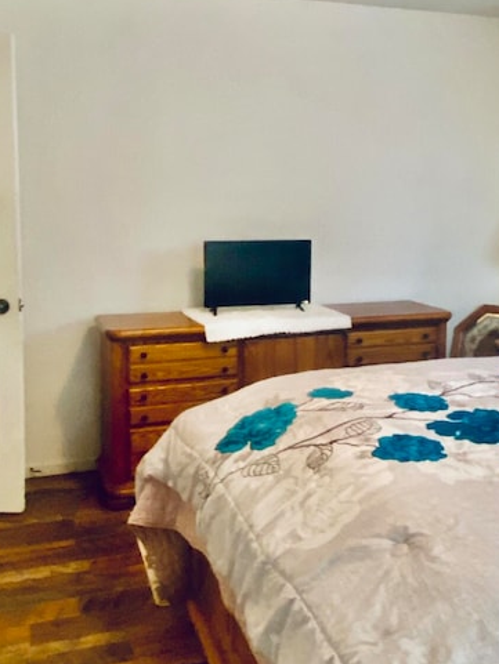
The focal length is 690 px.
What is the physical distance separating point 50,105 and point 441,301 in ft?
8.06

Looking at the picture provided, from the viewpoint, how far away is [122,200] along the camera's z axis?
3.48 m

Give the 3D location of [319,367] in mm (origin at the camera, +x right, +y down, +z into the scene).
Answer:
(348, 169, 3435)

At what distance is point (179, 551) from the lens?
2.35 meters

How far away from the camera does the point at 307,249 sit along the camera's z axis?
11.8 ft

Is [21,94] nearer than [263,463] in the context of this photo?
No

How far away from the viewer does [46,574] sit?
2.75 metres

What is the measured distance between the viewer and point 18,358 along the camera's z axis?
123 inches

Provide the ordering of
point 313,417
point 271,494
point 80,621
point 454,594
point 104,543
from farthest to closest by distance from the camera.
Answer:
point 104,543, point 80,621, point 313,417, point 271,494, point 454,594

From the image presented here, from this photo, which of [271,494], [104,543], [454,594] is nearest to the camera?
[454,594]

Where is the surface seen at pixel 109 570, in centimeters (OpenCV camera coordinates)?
(-53, 90, 277)

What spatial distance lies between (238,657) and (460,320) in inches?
110

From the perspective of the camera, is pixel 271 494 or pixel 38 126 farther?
pixel 38 126

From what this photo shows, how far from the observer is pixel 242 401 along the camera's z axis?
2.14 m

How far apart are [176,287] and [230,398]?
5.08 feet

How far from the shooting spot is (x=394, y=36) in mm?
3722

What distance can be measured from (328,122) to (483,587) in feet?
9.89

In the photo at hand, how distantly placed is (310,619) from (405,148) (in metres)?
3.16

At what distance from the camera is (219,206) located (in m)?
3.62

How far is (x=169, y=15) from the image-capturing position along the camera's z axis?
3.36 metres

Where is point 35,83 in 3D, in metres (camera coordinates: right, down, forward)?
(-1.03, -1.20, 3.26)

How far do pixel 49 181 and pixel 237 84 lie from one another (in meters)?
1.08

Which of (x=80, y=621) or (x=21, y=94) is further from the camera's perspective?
(x=21, y=94)
